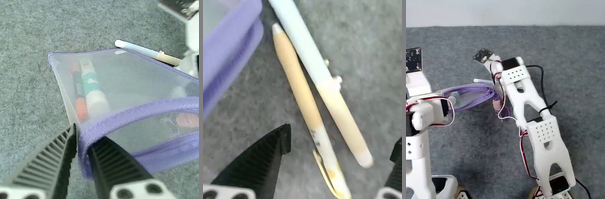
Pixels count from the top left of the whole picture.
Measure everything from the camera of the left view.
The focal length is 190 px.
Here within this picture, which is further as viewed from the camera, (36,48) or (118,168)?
(36,48)

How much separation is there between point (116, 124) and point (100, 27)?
0.24m

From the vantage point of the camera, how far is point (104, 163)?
96mm

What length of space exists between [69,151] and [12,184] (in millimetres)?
36

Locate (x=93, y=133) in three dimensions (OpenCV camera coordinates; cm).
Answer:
(-0.3, 2.0, 11.1)

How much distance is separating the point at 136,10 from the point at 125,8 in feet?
0.07

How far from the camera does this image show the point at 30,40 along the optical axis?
0.29 m

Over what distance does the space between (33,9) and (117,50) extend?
15.0 centimetres

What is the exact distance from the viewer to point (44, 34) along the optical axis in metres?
0.29

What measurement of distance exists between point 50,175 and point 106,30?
273mm

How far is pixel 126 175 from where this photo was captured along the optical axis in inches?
3.43

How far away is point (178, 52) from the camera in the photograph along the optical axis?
323mm

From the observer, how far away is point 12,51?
283 mm

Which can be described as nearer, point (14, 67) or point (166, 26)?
point (14, 67)

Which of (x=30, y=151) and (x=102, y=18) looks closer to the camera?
(x=30, y=151)

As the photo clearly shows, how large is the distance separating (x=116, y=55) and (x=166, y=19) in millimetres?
131

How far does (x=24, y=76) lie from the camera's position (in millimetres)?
280

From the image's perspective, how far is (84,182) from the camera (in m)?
0.27

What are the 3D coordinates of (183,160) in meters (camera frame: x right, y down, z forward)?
(0.059, 0.043, 0.135)

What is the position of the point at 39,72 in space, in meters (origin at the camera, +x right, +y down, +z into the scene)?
(-0.092, -0.041, 0.284)

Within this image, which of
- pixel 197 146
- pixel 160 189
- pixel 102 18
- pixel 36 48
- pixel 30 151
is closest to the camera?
pixel 160 189

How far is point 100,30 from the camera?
31.0 cm

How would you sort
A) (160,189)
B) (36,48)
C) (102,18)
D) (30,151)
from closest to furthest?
1. (160,189)
2. (30,151)
3. (36,48)
4. (102,18)
